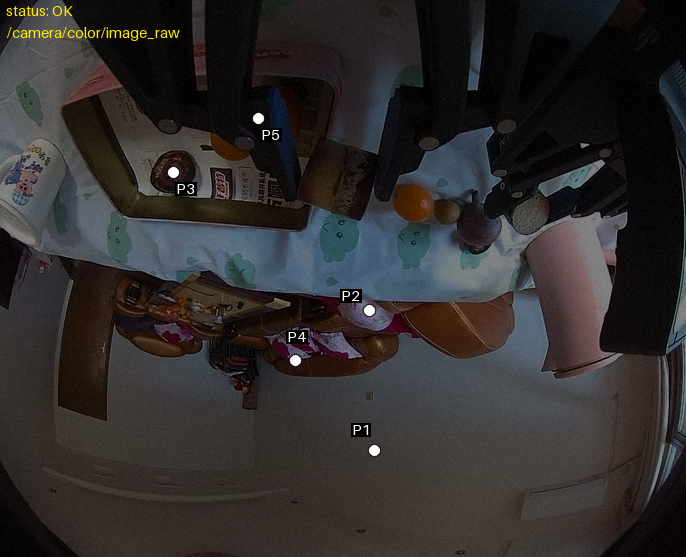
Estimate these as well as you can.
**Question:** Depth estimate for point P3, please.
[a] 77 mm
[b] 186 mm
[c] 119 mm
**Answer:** b

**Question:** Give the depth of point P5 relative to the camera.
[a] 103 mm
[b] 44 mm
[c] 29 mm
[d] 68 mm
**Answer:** d

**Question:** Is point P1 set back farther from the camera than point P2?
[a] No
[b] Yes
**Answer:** b

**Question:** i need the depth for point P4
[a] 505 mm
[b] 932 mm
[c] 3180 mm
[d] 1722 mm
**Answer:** c

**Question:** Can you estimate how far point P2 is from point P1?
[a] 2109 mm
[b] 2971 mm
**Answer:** a

